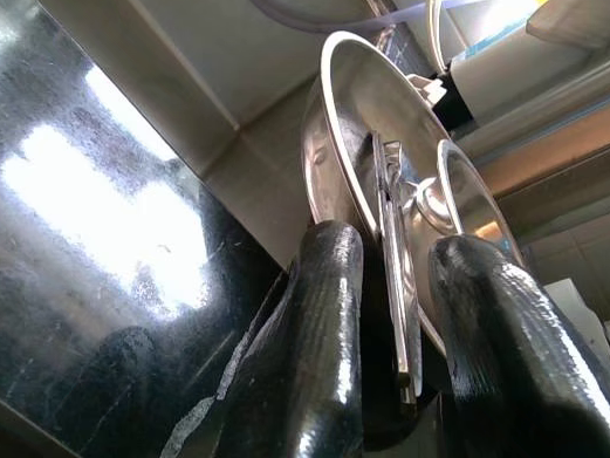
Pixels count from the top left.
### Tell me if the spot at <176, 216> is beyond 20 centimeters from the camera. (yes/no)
No.

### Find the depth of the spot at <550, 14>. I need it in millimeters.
In camera coordinates, the spot at <550, 14> has a depth of 386 millimeters.

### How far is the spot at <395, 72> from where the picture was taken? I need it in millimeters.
From the lens, the spot at <395, 72> is about 249 millimeters away.

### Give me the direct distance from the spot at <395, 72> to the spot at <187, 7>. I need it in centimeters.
In the real scene, the spot at <395, 72> and the spot at <187, 7> are separated by 35.2 centimeters, point to point.

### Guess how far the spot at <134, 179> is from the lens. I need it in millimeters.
From the viewpoint of this photo, the spot at <134, 179> is 103 millimeters away.

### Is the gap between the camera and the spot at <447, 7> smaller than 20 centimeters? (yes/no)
No.

